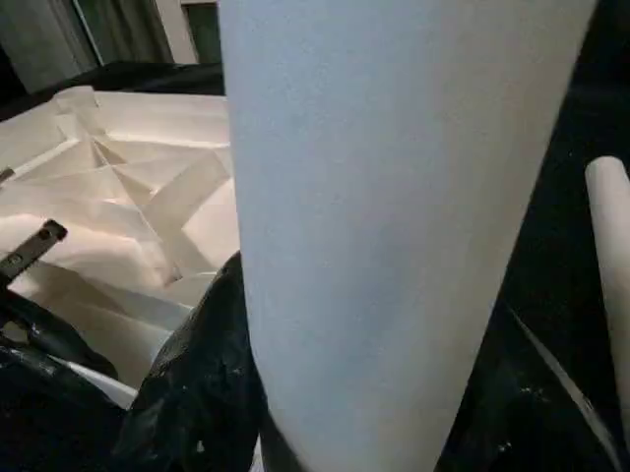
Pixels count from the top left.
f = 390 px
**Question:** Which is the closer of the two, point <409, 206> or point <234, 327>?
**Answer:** Point <409, 206> is closer.

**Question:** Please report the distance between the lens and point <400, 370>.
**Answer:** 6.1 cm, roughly.

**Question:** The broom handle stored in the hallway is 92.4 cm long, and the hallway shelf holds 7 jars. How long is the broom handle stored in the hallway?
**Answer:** 92.4 cm

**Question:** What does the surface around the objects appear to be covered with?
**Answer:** Shiny black plastic sheeting

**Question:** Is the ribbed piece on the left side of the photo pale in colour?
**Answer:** Yes, the ribbed piece is pale.

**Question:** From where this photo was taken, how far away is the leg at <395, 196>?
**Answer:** About 4.8 cm from the camera.

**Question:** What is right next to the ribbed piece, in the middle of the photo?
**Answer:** A large, pale, tapered cylinder is next to the ribbed piece.

